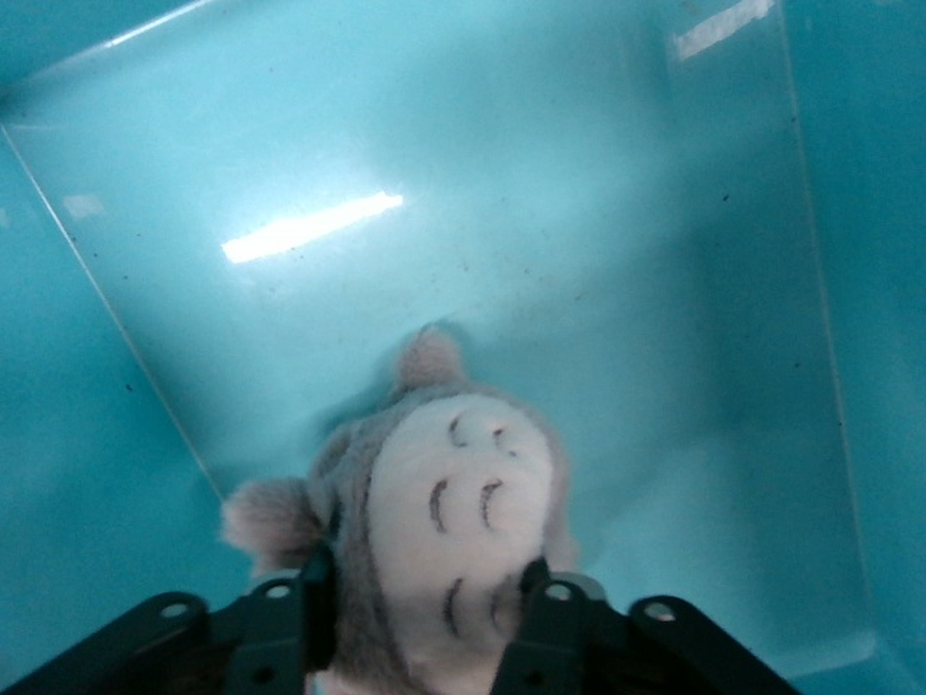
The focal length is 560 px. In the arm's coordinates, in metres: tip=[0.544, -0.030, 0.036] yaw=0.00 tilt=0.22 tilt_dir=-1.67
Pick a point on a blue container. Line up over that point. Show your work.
Blue container: pixel (654, 203)
Going straight down, the gripper lands at: (432, 565)
Error right in the picture ≈ 0.069 m
Error up in the picture ≈ 0.100 m
Picture right, in the arm's axes = (cos(yaw), sin(yaw)) = (cos(0.00), sin(0.00)) = (1.000, 0.000)
Picture up, in the arm's axes = (-sin(yaw), cos(yaw)) = (0.000, 1.000)
Move = error right · picture right + error up · picture up = 0.069 · (1.000, 0.000) + 0.100 · (0.000, 1.000) = (0.069, 0.100) m
Goal = tip + move = (0.544, -0.030) + (0.069, 0.100) = (0.613, 0.070) m
Length of the move = √(0.069² + 0.100²) = 0.121 m
Already lined up (within 0.02 m)? 0.121 ≥ 0.02, so no
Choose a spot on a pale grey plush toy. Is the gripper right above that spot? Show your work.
Pale grey plush toy: pixel (436, 495)
Going straight down, the gripper lands at: (432, 565)
Error right in the picture ≈ 0.005 m
Error up in the picture ≈ 0.038 m
Picture right, in the arm's axes = (cos(yaw), sin(yaw)) = (cos(0.00), sin(0.00)) = (1.000, 0.000)
Picture up, in the arm's axes = (-sin(yaw), cos(yaw)) = (0.000, 1.000)
Move = error right · picture right + error up · picture up = 0.005 · (1.000, 0.000) + 0.038 · (0.000, 1.000) = (0.005, 0.038) m
Goal = tip + move = (0.544, -0.030) + (0.005, 0.038) = (0.549, 0.008) m
Length of the move = √(0.005² + 0.038²) = 0.038 m
Lined up (within 0.02 m)? 0.038 ≥ 0.02, so no
